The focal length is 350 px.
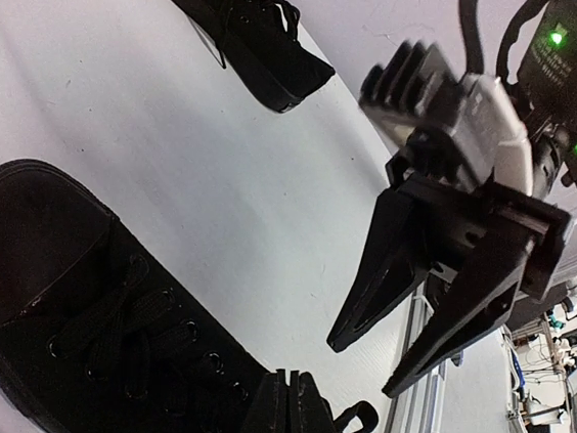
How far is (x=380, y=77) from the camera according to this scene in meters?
0.09

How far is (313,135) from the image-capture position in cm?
39.7

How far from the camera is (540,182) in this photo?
0.15 meters

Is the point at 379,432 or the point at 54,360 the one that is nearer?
the point at 54,360

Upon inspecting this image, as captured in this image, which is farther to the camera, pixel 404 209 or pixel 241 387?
pixel 404 209

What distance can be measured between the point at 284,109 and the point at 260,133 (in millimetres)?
54

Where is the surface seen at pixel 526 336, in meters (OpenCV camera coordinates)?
(2.118, 1.086, 2.488)

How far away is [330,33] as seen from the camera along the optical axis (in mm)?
565

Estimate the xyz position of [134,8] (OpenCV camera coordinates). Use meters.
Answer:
(-0.134, -0.178, 0.243)

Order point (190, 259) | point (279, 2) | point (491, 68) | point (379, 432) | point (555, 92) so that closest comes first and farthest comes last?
point (555, 92) < point (190, 259) < point (379, 432) < point (279, 2) < point (491, 68)

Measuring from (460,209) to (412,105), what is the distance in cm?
7.9

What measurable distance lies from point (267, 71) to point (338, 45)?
0.33 meters

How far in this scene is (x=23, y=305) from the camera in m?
0.09

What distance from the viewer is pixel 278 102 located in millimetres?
337

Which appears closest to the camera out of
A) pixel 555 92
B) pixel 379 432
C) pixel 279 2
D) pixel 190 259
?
pixel 555 92

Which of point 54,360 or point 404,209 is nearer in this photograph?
point 54,360

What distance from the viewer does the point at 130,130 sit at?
203 mm

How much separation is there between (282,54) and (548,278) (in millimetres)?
288

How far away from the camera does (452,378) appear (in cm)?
41.8

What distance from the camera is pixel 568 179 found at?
7.31 inches

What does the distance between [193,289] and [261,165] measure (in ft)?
0.44

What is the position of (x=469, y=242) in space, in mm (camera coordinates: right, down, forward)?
(84, 12, 147)

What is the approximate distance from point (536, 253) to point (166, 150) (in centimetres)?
22.1
